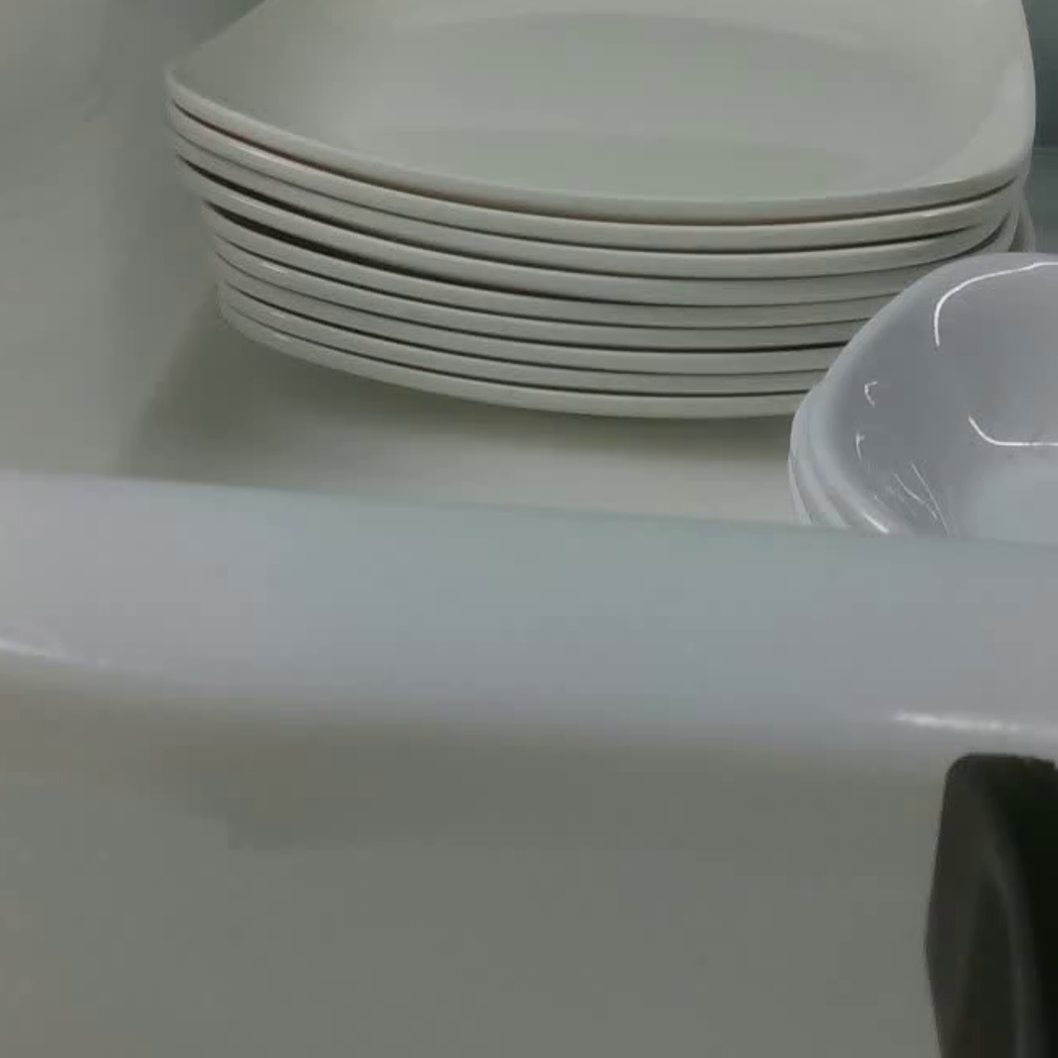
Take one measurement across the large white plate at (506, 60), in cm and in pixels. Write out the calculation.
True span ≈ 23.1 cm
Edge pixels: (216, 36), (1033, 98)
Span in the image = √((1033 - 216)² + (98 - 36)²) = 819 px
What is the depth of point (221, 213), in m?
0.393
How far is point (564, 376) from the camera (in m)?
0.389
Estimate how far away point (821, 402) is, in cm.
27.1
